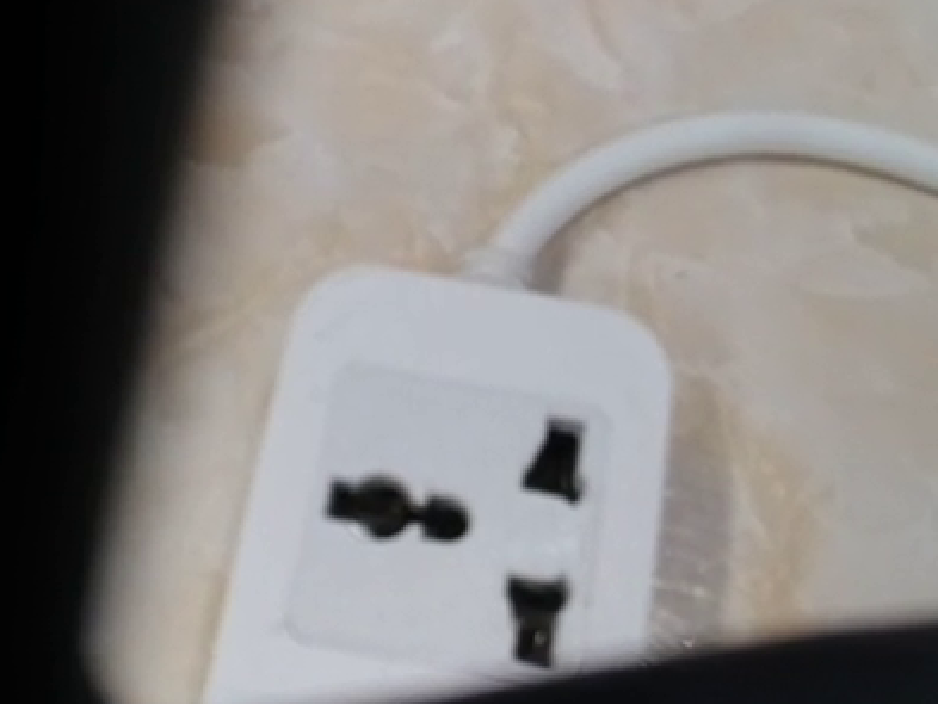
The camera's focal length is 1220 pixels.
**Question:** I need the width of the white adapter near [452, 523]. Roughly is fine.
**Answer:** 0.05 meters

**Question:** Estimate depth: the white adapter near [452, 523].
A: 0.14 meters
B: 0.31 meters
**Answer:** A

